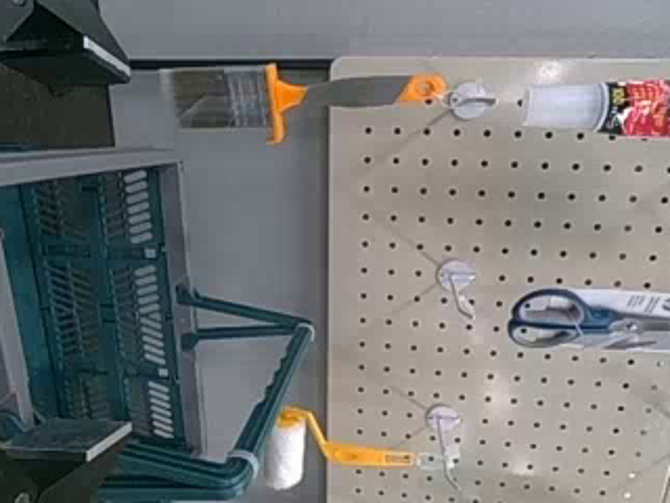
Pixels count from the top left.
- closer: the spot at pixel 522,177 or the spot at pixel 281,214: the spot at pixel 522,177
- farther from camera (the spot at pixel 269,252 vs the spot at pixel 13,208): the spot at pixel 269,252
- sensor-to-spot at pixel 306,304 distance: 54.9 centimetres
